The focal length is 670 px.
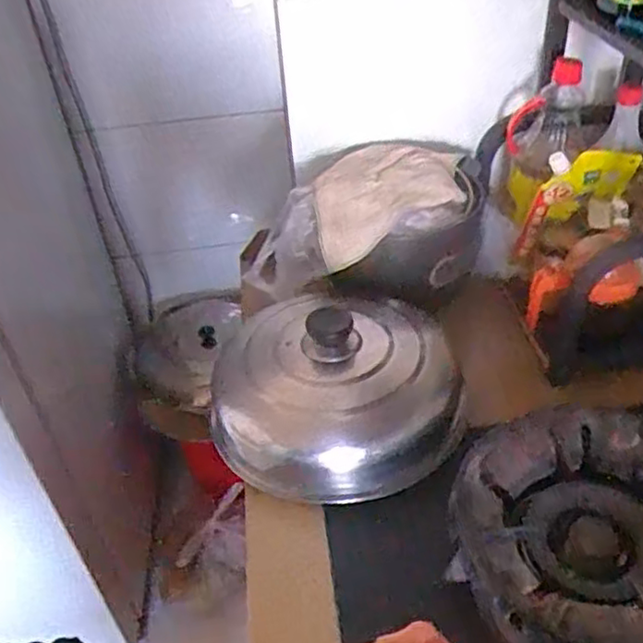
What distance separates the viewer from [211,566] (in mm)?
1346

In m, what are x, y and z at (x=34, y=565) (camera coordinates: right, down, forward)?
(-0.404, 0.344, 0.944)

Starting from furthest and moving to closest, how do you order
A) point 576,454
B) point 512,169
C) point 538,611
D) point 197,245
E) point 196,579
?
point 197,245 → point 196,579 → point 512,169 → point 576,454 → point 538,611

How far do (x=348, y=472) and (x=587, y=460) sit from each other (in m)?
0.226

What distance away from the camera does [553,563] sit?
1.858 feet

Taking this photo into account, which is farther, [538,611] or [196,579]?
[196,579]

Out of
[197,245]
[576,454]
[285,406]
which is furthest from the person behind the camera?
[197,245]

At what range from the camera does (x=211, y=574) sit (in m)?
1.341

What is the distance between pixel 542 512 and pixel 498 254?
0.398 m

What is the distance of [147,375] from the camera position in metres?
1.376

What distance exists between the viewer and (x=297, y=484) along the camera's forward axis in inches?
26.60

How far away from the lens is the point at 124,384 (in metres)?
1.346

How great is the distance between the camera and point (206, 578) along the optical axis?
133.9 centimetres

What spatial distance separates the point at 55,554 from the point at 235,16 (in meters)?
0.872

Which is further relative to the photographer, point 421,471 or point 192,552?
point 192,552

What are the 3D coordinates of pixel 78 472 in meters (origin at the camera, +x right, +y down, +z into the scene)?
(-0.488, 0.303, 1.344)

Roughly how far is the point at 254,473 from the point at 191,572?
0.746 meters

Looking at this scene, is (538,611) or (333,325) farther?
(333,325)

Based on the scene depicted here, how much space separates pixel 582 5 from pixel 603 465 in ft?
1.887

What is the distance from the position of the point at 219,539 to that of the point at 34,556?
46.2 centimetres

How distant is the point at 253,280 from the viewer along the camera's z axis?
0.935 m

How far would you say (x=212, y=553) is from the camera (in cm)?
134.7

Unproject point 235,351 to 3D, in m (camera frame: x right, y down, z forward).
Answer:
(-0.109, 0.038, 0.844)
